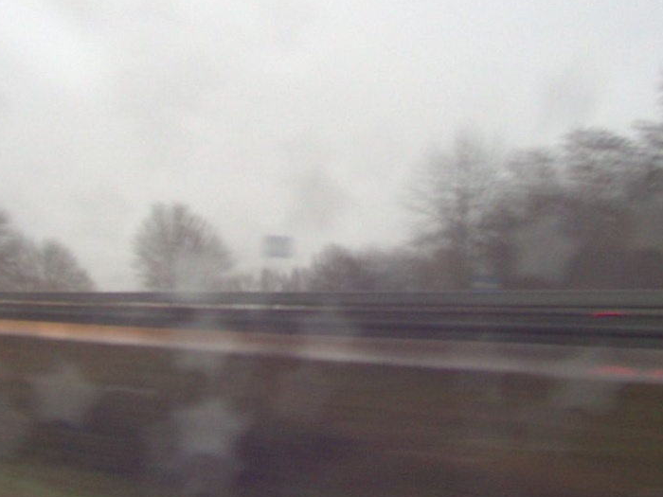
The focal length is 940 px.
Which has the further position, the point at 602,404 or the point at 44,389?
the point at 44,389

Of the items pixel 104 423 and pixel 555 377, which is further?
pixel 104 423

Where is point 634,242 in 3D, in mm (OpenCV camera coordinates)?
(2738, -36, 8866)

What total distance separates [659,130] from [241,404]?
39594 mm

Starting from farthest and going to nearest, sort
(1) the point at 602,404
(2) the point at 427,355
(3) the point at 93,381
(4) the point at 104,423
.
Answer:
1. (3) the point at 93,381
2. (4) the point at 104,423
3. (2) the point at 427,355
4. (1) the point at 602,404

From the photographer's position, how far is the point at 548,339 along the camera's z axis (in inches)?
364

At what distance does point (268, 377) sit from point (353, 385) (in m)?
1.12

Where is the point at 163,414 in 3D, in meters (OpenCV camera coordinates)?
(-1.92, 1.83, 10.55)

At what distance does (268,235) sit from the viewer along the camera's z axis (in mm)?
25750

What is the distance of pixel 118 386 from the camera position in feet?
38.1

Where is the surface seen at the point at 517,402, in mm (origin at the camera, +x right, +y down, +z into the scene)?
(1683, 1377, 8688)

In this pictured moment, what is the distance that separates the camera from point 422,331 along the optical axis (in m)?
10.3

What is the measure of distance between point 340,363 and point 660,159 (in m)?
39.3

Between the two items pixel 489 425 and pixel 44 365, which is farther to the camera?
pixel 44 365

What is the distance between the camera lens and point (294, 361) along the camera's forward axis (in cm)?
1110

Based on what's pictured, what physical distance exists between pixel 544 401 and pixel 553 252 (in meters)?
1.46

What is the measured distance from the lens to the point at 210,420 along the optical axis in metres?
10.1

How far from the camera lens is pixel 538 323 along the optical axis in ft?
31.6

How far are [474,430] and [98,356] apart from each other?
6.74 m

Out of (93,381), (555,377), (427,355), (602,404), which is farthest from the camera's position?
(93,381)

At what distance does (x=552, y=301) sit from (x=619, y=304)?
0.63 meters

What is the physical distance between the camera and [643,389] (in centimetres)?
841

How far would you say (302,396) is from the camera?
9055 millimetres
